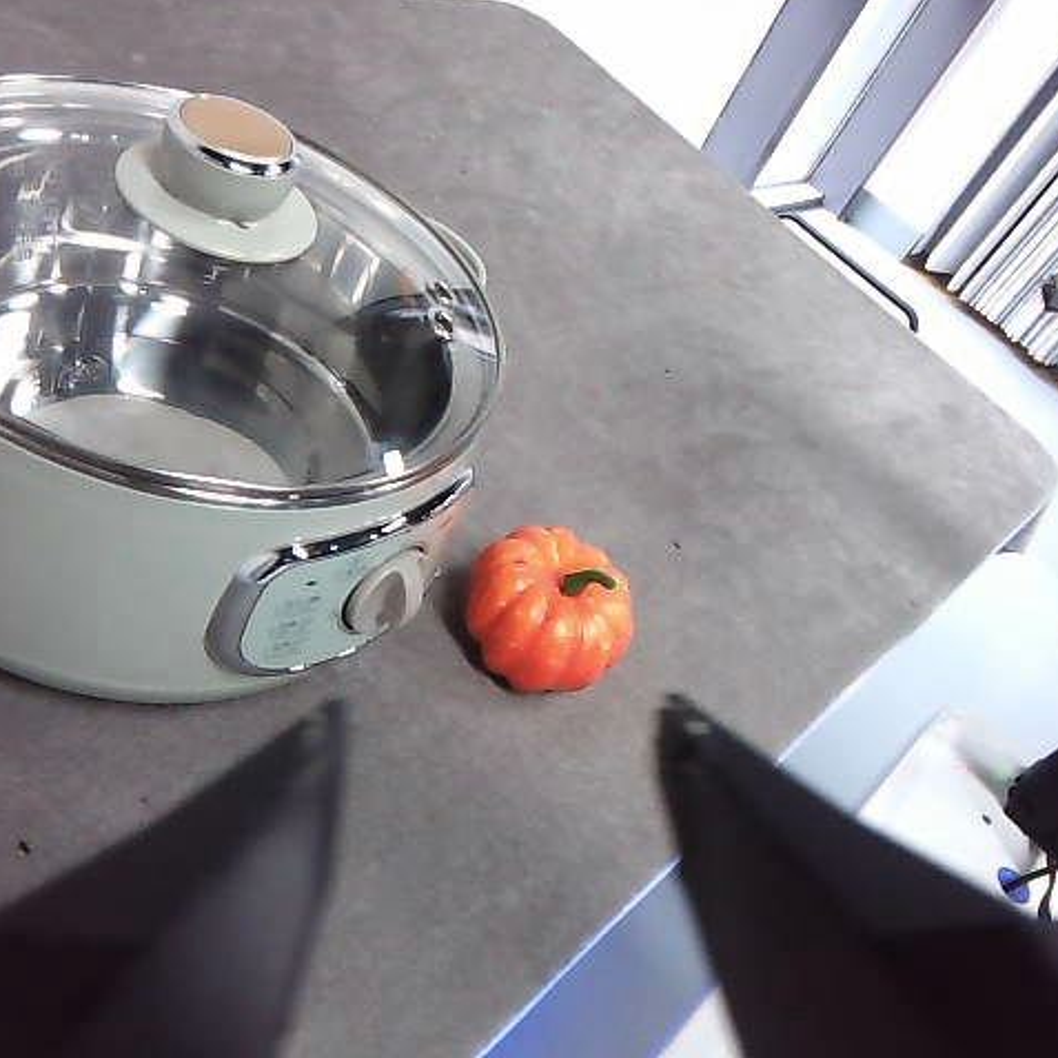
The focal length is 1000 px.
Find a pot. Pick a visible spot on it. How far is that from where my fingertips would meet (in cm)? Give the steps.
Where the fingertips would meet: pixel (503, 730), depth ≈ 13.3 cm
Pot: pixel (112, 529), depth ≈ 31.4 cm
Ahead = object depth - fingertip depth = 31.4 - 13.3 = 18.1 cm
Right of the fingertips ≈ -12.2 cm
Down from the fingertips ≈ -2.6 cm
Total distance = √(ahead² + right² + down²) = √(18.1² + (-12.2)² + (-2.6)²) = 22.0 cm
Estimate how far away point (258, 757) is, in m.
0.112
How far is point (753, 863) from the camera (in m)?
0.097
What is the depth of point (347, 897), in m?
0.384
